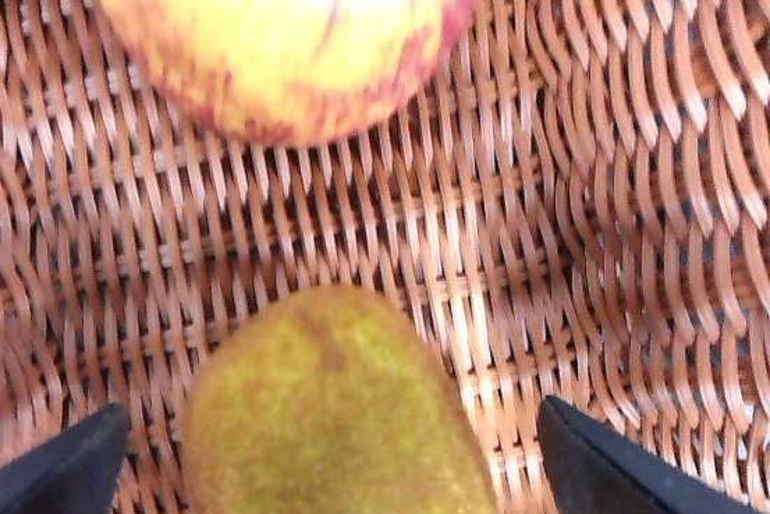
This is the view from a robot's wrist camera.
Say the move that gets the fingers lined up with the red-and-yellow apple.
Left by 0.3 in, up by 2.9 in.
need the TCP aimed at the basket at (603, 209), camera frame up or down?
Up.
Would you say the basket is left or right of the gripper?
Right.
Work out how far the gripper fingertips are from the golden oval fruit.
0.5 in.
